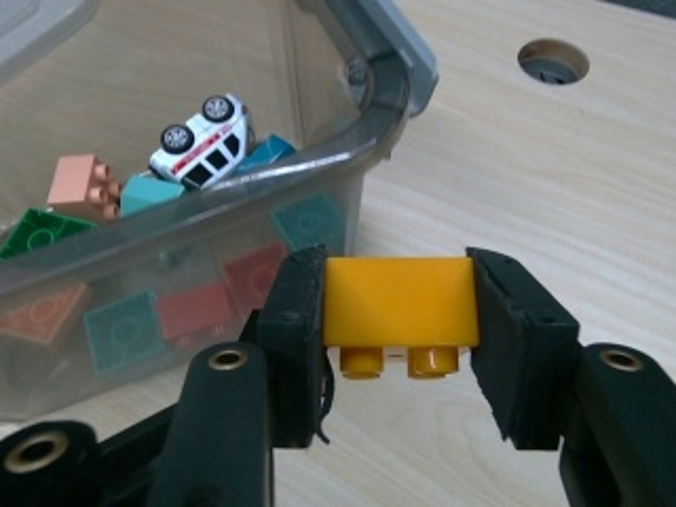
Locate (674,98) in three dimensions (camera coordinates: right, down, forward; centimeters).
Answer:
(22.7, -10.5, 29.8)

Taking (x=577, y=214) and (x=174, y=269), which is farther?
(x=577, y=214)

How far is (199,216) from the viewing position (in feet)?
0.394

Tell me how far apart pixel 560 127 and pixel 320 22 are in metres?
0.186

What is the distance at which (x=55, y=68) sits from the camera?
35.1 centimetres

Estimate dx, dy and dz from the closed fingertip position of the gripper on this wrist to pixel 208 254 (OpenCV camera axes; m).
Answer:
(-0.055, -0.006, 0.038)

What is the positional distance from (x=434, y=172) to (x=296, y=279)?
212mm

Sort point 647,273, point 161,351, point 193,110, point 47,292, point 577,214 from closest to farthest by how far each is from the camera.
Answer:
point 47,292 < point 161,351 < point 647,273 < point 577,214 < point 193,110

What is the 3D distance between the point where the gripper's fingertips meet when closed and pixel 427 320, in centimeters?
2.1

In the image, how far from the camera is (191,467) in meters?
0.050

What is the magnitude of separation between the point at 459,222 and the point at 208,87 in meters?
0.202

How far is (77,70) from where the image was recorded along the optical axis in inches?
13.70

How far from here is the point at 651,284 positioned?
236 millimetres

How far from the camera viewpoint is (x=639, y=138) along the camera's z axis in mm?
283

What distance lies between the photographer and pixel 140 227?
0.118 m

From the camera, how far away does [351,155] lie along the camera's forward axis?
0.126 metres

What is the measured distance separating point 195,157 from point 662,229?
0.854 ft

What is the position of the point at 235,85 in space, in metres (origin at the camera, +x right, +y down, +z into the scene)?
(-0.072, -0.119, 0.328)

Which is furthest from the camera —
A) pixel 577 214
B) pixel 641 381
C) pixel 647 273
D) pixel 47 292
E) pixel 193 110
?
pixel 193 110

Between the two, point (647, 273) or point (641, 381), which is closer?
point (641, 381)

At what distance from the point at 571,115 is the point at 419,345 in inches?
10.65

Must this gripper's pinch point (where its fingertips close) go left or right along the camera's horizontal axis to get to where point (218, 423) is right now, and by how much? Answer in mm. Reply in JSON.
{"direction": "left", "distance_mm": 28}

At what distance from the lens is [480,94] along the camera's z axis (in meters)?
0.311

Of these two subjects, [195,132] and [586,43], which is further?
[586,43]

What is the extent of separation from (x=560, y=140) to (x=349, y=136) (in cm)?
21.4

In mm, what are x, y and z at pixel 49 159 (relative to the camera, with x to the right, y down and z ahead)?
(-189, -62, 306)

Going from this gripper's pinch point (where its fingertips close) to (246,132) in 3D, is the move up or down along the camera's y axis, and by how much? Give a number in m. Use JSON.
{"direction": "up", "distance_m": 0.073}
